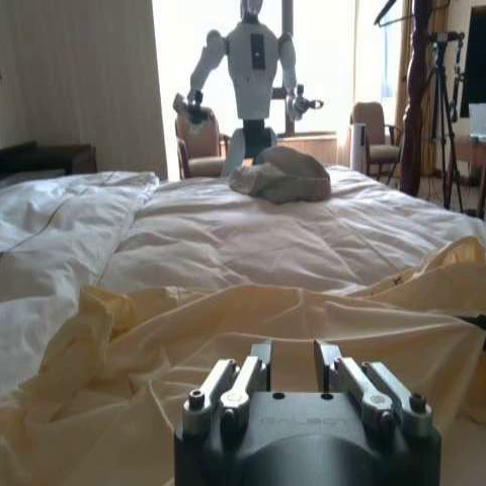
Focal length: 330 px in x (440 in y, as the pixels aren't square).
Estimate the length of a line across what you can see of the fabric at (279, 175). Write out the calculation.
True size ≈ 47.0 cm
Edge pixels: (230, 175), (329, 175)
Size in the image = 329 − 230 = 99 px
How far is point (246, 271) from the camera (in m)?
0.749
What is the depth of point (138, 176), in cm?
149.2
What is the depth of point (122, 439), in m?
0.366
